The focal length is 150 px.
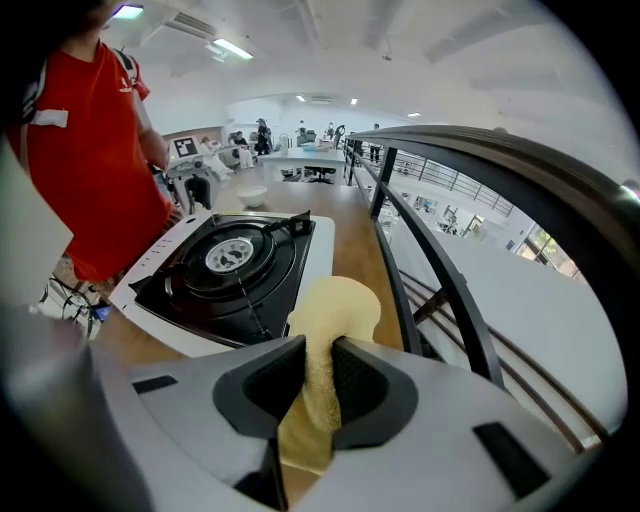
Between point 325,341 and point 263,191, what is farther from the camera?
point 263,191

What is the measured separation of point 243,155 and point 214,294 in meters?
5.42

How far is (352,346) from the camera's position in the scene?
3.37 inches

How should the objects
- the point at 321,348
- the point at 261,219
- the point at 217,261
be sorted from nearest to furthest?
1. the point at 321,348
2. the point at 217,261
3. the point at 261,219

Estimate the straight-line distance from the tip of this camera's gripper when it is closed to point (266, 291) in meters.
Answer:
0.07

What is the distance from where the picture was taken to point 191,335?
110mm

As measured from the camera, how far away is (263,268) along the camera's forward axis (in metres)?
0.18

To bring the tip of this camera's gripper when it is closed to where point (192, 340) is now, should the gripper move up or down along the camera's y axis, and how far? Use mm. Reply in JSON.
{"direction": "down", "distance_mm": 23}

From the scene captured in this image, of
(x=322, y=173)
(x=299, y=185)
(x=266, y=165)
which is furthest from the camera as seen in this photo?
(x=322, y=173)

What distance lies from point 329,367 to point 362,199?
1.991 feet

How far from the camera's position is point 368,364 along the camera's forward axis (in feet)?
0.22

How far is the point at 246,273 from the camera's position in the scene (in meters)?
0.17

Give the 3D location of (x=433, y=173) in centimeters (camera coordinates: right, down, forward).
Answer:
(400.9, -306.0, 407.8)

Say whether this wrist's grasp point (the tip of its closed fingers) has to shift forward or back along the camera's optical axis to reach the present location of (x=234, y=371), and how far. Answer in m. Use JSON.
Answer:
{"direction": "back", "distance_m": 0.046}

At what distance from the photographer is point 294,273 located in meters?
0.17

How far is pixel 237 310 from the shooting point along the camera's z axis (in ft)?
0.45

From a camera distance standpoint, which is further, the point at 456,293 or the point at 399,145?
the point at 399,145

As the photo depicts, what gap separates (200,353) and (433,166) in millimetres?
6581

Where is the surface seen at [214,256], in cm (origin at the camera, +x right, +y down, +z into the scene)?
(-14.9, -0.6, 18.9)

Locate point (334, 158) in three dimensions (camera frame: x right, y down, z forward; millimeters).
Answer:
(150, -999, 1298)

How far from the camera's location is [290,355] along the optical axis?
82 mm

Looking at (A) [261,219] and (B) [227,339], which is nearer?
(B) [227,339]

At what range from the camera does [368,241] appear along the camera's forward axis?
37.1 centimetres

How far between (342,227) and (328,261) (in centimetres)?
23.9

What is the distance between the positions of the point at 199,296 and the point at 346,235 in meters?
0.33

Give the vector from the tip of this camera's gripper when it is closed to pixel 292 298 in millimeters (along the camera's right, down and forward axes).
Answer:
(-21, -13, 46)

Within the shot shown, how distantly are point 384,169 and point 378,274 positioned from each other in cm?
53.2
